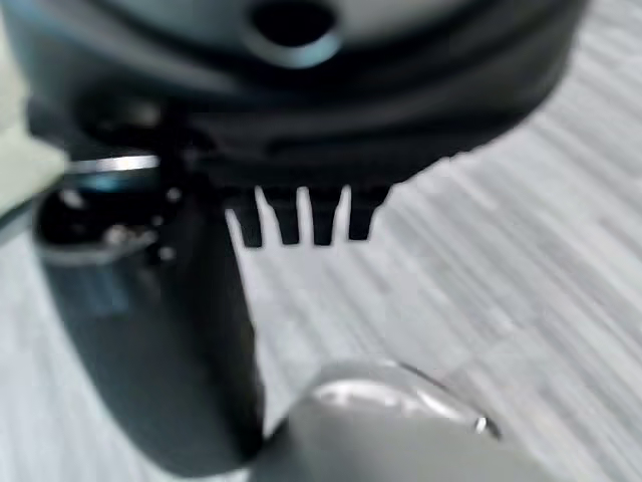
Looking through the camera, the surface at 244,391 is about 3 in away.
Between the surface at 98,342 and the surface at 540,289, the one more in the foreground is the surface at 98,342.
Checking the surface at 131,225 against the surface at 292,296, the one with less depth is the surface at 131,225.
As the crow flies, the surface at 244,391 to the surface at 540,289 is 28 in.
From the surface at 319,333 to the surface at 292,296 it is 4 in.
A straight line from the surface at 131,225 to the surface at 98,342 would be 1 in long.
